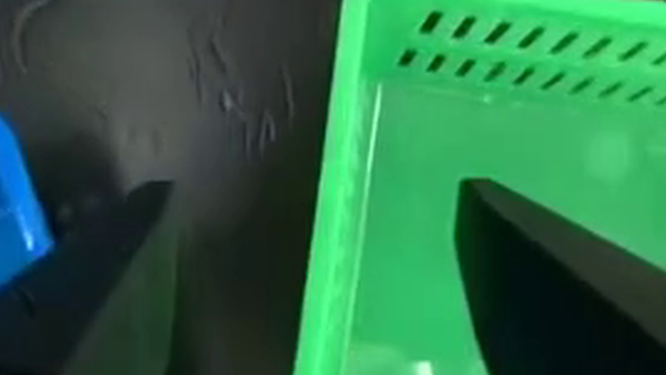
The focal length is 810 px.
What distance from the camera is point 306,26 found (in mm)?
206

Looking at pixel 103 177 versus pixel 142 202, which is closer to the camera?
pixel 142 202

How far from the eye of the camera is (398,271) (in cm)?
20.6

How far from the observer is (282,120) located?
0.671 ft

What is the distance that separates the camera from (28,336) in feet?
0.214

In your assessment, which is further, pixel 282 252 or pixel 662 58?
pixel 282 252

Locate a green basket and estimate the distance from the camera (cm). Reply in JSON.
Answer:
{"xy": [639, 142], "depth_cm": 21.3}

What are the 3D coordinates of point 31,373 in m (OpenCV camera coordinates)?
(-0.022, 0.014, 0.060)

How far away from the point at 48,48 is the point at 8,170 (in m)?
0.065

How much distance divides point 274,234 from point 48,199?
56 millimetres

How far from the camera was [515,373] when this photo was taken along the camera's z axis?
9.6cm

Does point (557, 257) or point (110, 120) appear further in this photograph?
point (110, 120)

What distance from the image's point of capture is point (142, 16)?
201mm

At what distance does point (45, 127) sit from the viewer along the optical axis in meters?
0.198

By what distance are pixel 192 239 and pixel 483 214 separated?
11.3 centimetres

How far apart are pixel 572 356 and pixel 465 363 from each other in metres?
0.126

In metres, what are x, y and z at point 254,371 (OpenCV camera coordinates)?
(-0.019, 0.044, 0.203)

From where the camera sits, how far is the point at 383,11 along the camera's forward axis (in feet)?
0.502
